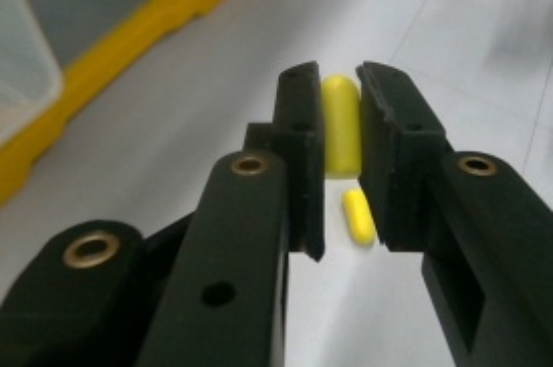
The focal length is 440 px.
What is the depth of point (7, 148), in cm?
19.1
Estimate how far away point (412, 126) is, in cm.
8.3
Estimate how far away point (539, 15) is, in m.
0.32
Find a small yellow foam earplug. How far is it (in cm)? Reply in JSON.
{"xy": [340, 93], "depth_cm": 10.2}
